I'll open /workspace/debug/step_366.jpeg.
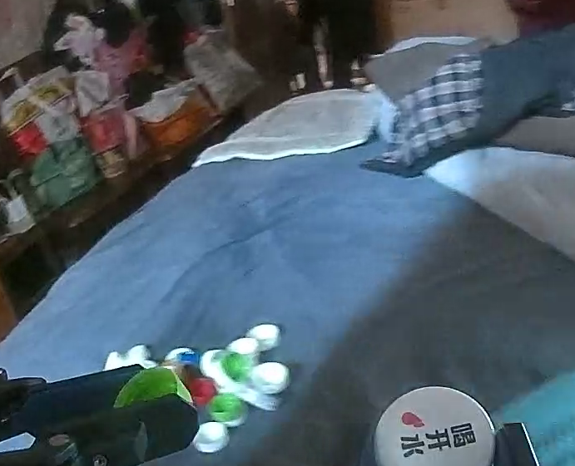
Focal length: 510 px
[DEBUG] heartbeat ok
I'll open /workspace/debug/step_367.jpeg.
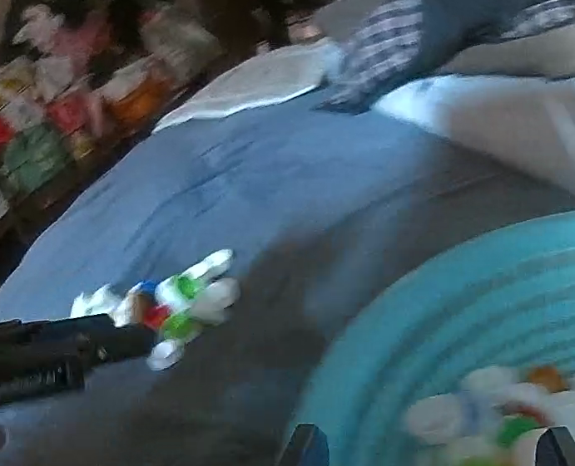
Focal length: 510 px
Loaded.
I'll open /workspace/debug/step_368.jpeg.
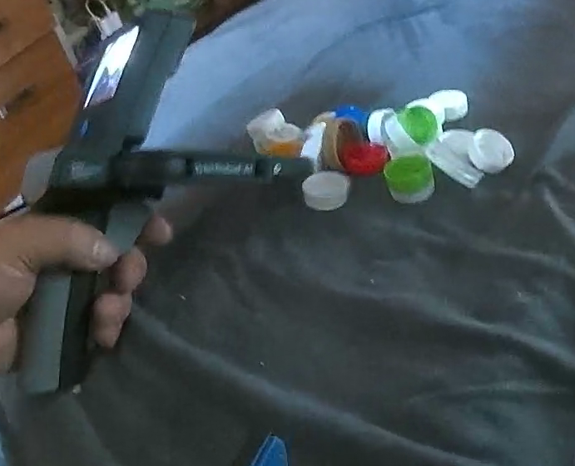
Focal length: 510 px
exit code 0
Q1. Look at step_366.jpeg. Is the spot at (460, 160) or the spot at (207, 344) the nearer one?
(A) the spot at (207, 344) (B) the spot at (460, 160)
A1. A

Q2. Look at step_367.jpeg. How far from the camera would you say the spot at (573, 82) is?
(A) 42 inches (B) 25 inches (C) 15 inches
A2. B

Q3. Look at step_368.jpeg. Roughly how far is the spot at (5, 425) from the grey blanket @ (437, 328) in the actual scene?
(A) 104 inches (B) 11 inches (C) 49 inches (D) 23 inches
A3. B

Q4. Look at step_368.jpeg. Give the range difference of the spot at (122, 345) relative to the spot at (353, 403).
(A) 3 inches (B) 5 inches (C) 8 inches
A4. A

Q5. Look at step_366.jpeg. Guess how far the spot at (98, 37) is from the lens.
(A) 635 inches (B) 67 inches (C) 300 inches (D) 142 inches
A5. B

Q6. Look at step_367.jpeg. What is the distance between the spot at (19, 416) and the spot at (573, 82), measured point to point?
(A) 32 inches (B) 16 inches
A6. A

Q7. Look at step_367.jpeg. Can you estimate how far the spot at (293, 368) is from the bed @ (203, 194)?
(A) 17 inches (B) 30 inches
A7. A

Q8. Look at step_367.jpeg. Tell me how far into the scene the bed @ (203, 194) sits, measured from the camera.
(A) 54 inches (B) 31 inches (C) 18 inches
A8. B

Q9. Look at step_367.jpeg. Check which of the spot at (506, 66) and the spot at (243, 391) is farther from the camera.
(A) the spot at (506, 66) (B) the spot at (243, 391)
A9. A

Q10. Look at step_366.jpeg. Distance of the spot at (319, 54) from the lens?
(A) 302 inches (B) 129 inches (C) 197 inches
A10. B

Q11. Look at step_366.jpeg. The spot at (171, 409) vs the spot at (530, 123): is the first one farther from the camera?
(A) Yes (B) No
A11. B

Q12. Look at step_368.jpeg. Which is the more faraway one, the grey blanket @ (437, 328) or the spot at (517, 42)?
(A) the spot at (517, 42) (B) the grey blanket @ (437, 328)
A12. A

